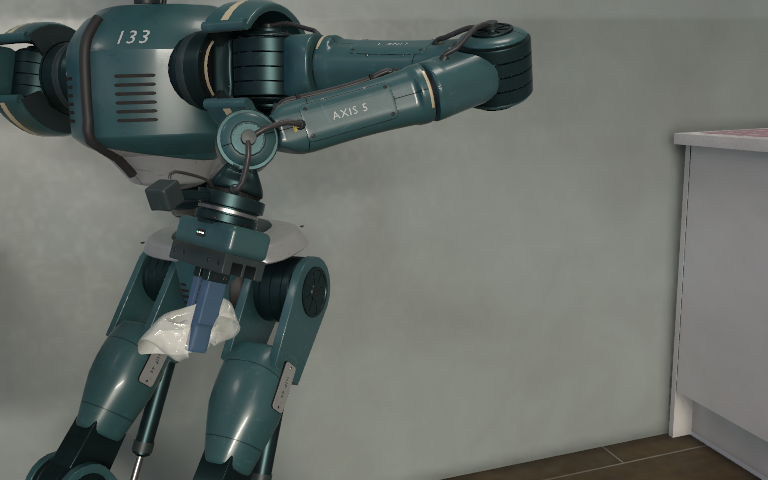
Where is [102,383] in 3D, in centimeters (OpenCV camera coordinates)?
(-46.9, 23.9, 117.1)

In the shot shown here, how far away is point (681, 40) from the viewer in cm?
189.8

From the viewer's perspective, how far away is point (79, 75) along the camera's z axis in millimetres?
952

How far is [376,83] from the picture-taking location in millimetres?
743

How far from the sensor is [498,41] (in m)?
0.767

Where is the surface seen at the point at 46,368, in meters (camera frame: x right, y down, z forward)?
(-0.749, 0.285, 1.560)

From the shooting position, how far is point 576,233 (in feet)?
6.275

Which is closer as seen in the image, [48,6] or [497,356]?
[48,6]

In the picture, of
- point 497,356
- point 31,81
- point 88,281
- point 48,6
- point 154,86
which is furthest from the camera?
point 497,356

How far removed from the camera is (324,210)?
1.685 m

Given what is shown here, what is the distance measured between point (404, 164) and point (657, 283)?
0.857 metres

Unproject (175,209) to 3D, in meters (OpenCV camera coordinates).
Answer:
(-0.348, -0.051, 1.172)

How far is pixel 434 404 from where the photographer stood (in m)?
1.878

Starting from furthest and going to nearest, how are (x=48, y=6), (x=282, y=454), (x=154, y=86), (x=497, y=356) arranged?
(x=497, y=356)
(x=282, y=454)
(x=48, y=6)
(x=154, y=86)

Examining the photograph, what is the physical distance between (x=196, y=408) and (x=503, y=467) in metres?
0.873

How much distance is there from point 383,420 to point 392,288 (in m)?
0.356

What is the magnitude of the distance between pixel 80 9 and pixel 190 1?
22.1cm

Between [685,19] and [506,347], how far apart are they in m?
1.006

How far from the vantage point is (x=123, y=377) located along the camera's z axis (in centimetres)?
117.4

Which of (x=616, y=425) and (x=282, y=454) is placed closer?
(x=282, y=454)

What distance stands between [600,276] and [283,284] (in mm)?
1125

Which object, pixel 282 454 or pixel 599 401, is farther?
pixel 599 401

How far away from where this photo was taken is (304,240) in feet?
3.929
